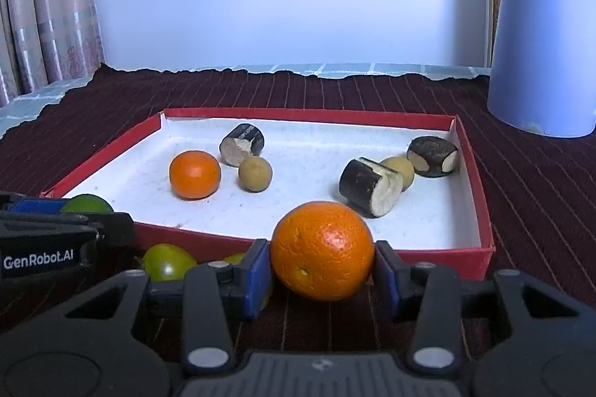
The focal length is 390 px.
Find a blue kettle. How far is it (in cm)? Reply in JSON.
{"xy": [550, 79], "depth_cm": 36.7}
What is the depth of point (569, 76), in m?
0.358
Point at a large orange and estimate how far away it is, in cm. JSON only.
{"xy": [321, 244], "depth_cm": 12.7}
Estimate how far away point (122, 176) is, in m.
0.342
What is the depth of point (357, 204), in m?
0.268
